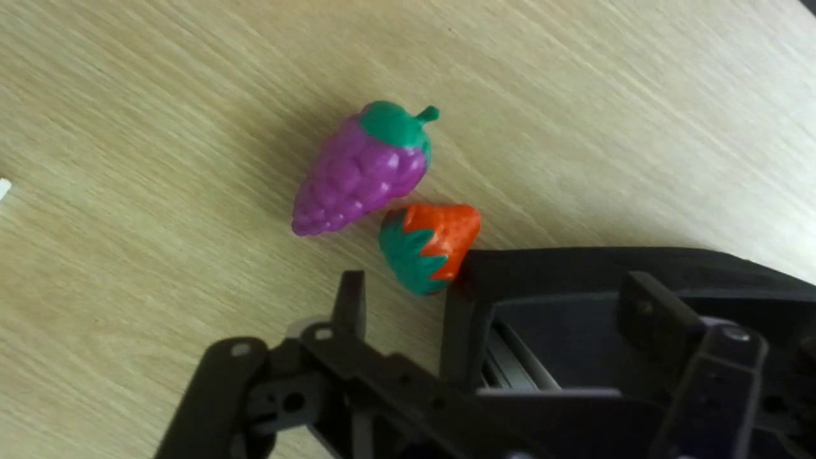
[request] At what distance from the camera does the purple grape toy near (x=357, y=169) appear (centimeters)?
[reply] 19.1 cm or so.
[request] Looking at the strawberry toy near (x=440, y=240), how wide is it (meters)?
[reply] It measures about 0.040 m.
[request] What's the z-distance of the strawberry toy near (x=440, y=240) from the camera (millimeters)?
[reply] Looks like 204 mm.
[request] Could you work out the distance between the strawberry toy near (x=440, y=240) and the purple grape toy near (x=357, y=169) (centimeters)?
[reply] roughly 4.7 cm
